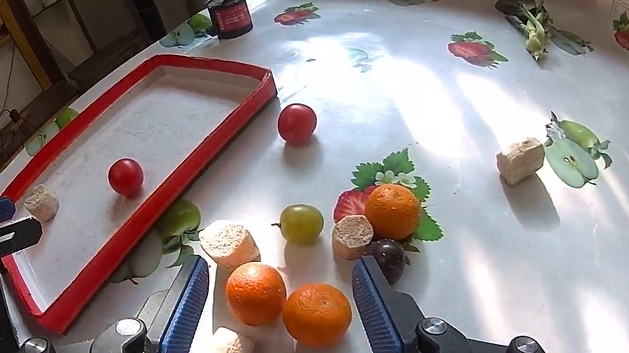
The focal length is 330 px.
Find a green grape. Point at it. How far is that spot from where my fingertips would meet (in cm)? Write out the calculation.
Where the fingertips would meet: pixel (281, 268), depth ≈ 12.9 cm
Green grape: pixel (301, 223), depth ≈ 20.3 cm
Forward = object depth − fingertip depth = 20.3 − 12.9 = 7.4 cm
Right of the fingertips ≈ 1.3 cm
Down from the fingertips ≈ -0.8 cm
Distance = √(forward² + right² + down²) = √(7.4² + 1.3² + (-0.8)²) = 7.6 cm
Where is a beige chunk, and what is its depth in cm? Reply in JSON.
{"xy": [522, 157], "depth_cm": 18.9}
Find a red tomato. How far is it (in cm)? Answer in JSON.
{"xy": [127, 174], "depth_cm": 26.2}
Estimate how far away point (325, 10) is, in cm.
46.5
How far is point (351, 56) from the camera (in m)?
0.357
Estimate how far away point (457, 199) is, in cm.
20.9
